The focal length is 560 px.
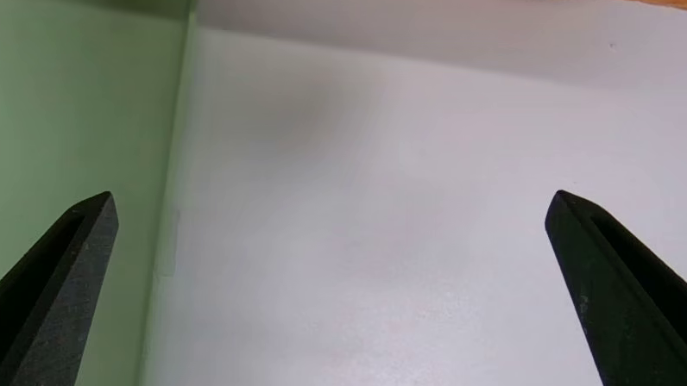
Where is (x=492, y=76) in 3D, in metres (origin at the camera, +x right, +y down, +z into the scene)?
(0.069, -0.055, 0.280)

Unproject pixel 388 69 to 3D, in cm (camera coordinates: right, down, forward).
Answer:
(2.0, -5.8, 27.2)

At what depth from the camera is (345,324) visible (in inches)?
10.44

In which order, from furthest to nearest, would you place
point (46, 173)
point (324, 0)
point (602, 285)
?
1. point (324, 0)
2. point (46, 173)
3. point (602, 285)

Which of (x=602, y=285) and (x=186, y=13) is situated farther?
(x=186, y=13)

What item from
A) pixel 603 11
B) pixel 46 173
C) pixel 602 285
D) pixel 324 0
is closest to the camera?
pixel 602 285

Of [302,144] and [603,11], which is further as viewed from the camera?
[603,11]

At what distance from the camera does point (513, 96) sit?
0.28 meters

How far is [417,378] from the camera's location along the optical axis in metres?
0.27

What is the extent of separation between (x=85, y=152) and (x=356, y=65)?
132mm

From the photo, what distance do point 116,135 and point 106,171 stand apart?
17 millimetres

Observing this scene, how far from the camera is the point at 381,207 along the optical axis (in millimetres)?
269

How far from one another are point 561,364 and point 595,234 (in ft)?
0.66

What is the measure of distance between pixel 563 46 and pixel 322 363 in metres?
0.19

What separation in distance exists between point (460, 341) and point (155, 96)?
0.607 ft

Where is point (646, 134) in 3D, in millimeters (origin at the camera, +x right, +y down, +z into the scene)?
(145, -27, 290)

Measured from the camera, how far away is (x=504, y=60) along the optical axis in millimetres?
281

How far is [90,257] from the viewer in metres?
0.10

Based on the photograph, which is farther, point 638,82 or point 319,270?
point 638,82

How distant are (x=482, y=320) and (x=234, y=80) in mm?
165

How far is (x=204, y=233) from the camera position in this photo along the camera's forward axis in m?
0.26

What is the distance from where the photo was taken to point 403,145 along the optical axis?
10.71 inches

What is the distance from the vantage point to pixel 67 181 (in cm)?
24.5
